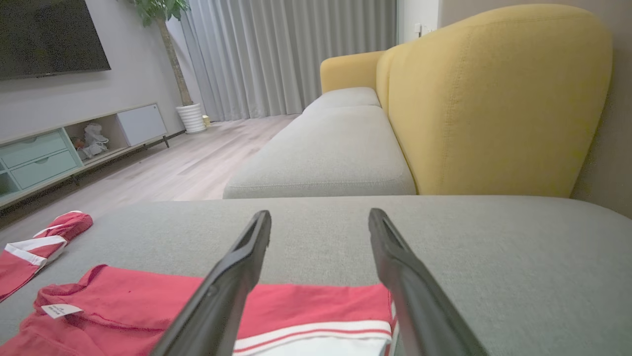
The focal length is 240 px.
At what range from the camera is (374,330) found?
21.0 centimetres

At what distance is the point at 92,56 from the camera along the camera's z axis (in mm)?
2206

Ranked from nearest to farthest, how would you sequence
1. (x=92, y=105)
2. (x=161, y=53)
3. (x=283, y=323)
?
(x=283, y=323), (x=92, y=105), (x=161, y=53)

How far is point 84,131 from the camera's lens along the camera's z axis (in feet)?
7.143

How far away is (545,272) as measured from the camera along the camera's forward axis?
0.266 m

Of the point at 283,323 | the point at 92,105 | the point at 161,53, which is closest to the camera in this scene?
the point at 283,323

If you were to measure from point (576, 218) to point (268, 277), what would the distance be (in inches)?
18.28

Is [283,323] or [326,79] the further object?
[326,79]

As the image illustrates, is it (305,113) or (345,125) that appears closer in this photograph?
(345,125)

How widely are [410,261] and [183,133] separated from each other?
13.167 ft

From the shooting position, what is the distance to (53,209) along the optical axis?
1.614 m

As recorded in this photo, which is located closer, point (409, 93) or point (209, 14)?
point (409, 93)

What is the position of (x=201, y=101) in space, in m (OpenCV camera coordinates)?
(-1.888, -1.594, 3.974)

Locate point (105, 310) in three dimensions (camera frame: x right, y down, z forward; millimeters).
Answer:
(-251, 134, 279)

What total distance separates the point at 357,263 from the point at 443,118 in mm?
386

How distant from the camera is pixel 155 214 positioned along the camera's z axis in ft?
1.738

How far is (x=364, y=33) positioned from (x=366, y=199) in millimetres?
3551

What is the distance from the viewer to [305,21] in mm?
3241

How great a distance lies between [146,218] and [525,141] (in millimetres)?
793

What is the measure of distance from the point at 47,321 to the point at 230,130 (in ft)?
10.850

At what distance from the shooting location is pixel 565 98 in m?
0.419

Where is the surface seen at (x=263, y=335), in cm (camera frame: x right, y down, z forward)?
(-4.9, 12.9, 22.6)

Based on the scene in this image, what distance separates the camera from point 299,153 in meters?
0.787
